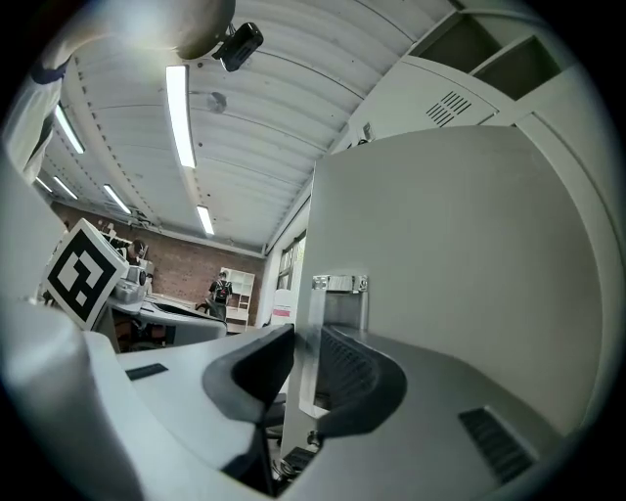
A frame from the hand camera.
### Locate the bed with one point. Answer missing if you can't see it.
missing

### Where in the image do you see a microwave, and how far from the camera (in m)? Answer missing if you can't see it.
missing

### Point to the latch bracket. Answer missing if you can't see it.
column 337, row 285

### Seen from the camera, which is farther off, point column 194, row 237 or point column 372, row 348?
point column 194, row 237

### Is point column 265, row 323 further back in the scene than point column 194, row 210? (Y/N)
Y

